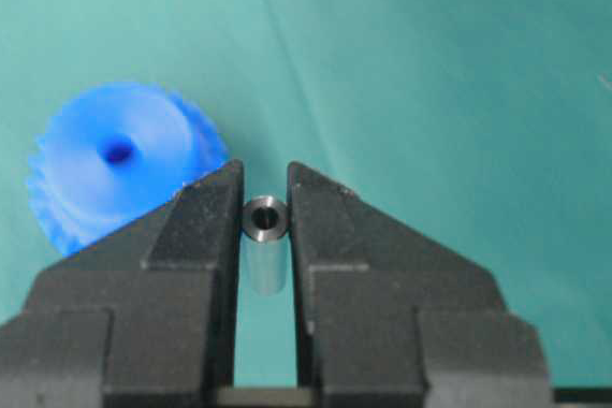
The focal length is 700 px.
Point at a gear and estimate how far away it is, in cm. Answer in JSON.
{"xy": [119, 172], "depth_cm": 26.0}
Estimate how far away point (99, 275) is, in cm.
9.3
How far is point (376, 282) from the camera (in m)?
0.092
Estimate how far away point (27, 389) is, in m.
0.079
